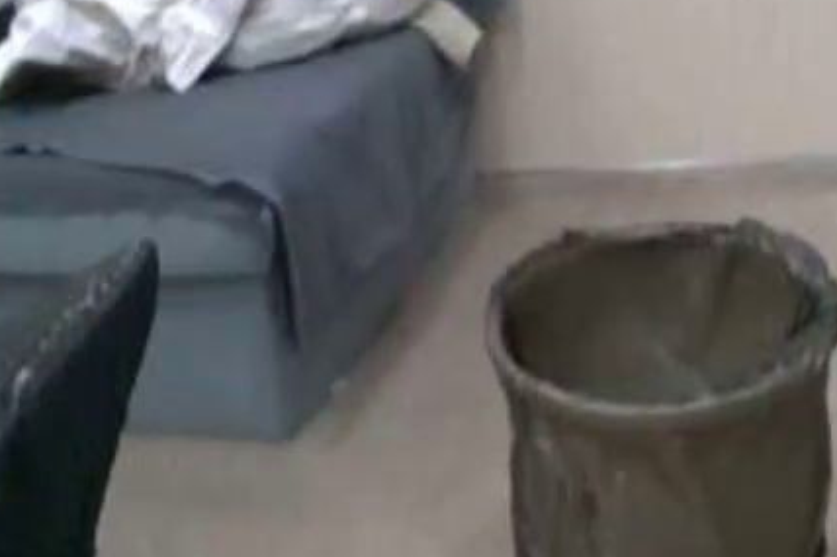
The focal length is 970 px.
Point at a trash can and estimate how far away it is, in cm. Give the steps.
Pixel: (669, 495)
Edges: (513, 504), (826, 504)
Apparent size = 826 − 513 = 313 px
Real size ≈ 20.7 cm
Depth = focal length × real size / apparent size = 970 × 20.7 / 313 = 64.2 cm
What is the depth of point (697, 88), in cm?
162.4
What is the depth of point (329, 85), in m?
1.221
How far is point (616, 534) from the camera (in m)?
0.611
